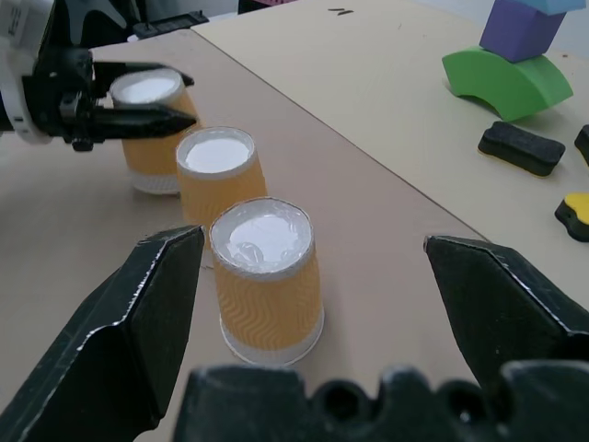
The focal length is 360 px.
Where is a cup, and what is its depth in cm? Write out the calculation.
Location: (262, 239)
Endpoints: (217, 288), (318, 275)
Span in pixels = sqrt((318 - 217)**2 + (288 - 275)**2) = 102 px
Real span ~ 5.3 cm
Distance = focal length * real span / span in pixels = 360 * 5.3 / 102 = 18.7 cm
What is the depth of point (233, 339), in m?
0.215
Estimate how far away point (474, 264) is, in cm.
7.9
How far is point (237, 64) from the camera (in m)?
0.527
